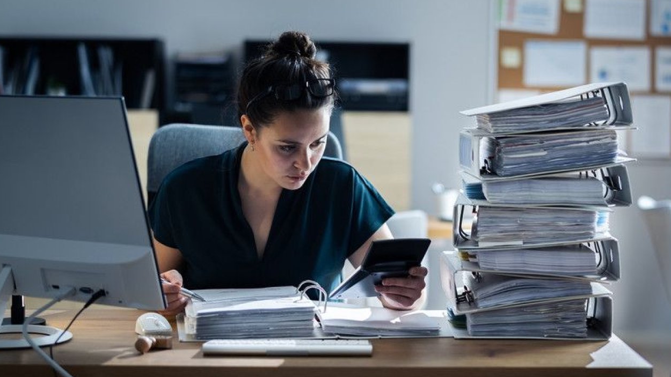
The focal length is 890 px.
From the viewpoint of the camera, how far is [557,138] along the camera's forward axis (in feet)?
5.04

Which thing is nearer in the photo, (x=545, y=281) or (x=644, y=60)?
(x=545, y=281)

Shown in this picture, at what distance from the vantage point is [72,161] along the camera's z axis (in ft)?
4.50

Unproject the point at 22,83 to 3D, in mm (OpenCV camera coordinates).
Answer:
(-1552, -519, 4384)

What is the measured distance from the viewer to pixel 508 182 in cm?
155

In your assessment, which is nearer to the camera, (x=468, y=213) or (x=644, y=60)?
(x=468, y=213)

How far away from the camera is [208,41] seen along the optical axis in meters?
4.51

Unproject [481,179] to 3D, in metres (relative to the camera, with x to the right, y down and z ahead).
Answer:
(0.26, -0.02, 1.55)

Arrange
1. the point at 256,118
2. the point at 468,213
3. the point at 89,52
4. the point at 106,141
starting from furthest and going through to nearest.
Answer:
1. the point at 89,52
2. the point at 468,213
3. the point at 256,118
4. the point at 106,141

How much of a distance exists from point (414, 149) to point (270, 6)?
3.40ft

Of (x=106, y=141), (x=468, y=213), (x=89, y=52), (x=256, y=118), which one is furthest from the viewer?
(x=89, y=52)

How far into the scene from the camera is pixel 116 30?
14.7ft

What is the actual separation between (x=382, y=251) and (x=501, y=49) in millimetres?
3209

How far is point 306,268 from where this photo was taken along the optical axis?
193 cm

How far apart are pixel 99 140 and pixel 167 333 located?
363mm

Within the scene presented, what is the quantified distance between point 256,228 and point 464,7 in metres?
2.90

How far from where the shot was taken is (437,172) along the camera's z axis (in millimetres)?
4591

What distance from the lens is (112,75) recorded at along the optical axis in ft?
14.6

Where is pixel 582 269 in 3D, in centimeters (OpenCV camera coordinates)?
(43, 14, 155)

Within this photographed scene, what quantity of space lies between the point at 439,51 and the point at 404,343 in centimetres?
321

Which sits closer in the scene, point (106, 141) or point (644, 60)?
point (106, 141)

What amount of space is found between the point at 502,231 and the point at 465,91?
10.1 feet

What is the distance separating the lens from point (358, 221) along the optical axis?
198 cm
